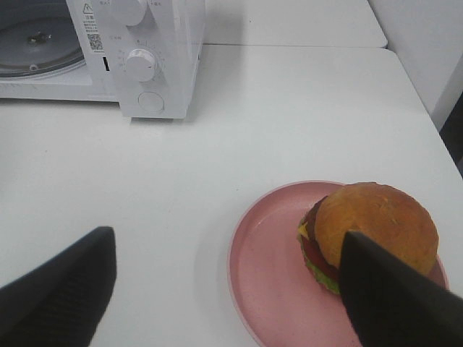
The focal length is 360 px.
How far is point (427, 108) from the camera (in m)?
0.559
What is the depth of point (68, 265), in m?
0.088
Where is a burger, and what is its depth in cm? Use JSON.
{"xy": [380, 211], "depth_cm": 28.9}
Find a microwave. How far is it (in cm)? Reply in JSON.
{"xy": [126, 52], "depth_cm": 44.3}
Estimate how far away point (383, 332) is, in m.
0.094
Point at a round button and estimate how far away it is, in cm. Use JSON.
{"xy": [150, 101], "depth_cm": 49.9}
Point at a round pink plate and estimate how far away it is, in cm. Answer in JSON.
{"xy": [285, 309], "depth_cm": 33.2}
